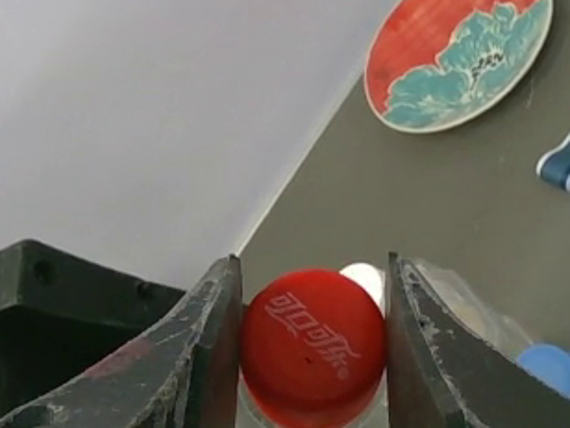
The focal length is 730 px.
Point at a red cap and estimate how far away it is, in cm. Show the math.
Position in the image: (313, 351)
Edge pixels: (241, 351), (385, 351)
Apparent span = 385 - 241 = 144 px
Real span ≈ 1.9 cm
Depth = focal length · real span / apparent span = 730 · 1.9 / 144 = 9.6 cm
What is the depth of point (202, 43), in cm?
80.0
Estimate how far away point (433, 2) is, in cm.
79.8
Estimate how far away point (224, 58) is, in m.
0.82
